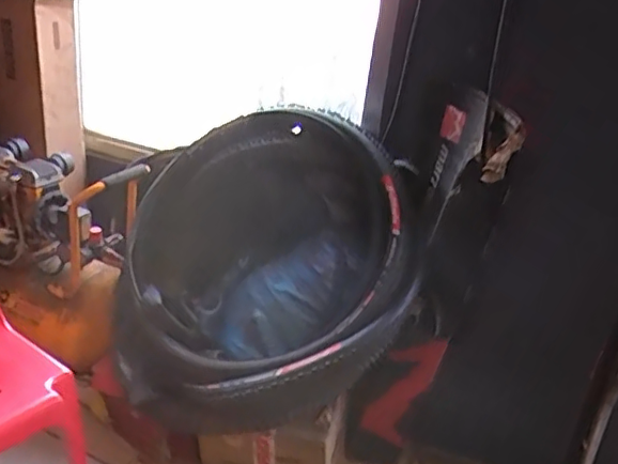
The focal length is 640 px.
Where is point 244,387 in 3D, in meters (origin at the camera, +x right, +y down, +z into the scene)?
(-0.125, 0.301, 1.240)

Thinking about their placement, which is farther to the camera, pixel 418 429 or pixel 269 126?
pixel 418 429

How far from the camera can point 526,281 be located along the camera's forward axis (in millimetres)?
1306

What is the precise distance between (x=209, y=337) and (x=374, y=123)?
24.47 inches

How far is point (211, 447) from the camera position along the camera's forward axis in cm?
136.5

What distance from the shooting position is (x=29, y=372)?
114.5 centimetres

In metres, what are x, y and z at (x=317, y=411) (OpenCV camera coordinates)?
(0.017, 0.374, 1.339)

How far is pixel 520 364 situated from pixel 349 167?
62.3cm

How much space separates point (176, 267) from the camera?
1.65m

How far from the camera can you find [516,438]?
160.8 cm

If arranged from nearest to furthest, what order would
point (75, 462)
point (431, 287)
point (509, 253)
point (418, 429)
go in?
point (75, 462), point (509, 253), point (431, 287), point (418, 429)

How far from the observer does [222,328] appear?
4.635 feet

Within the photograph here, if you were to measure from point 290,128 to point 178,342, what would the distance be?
21.91 inches

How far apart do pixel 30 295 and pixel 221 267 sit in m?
0.47

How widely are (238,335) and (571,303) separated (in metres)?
0.73

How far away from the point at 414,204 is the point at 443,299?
24.5cm

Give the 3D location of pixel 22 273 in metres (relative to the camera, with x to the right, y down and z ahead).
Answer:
(-0.703, 0.101, 1.575)

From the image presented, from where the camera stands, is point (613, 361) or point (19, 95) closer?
point (613, 361)

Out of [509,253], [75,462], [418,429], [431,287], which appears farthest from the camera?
[418,429]

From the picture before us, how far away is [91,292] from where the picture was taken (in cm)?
156.6

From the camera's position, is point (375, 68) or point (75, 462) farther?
point (375, 68)

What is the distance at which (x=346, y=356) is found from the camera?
1230 mm

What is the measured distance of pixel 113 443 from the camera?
5.083 ft
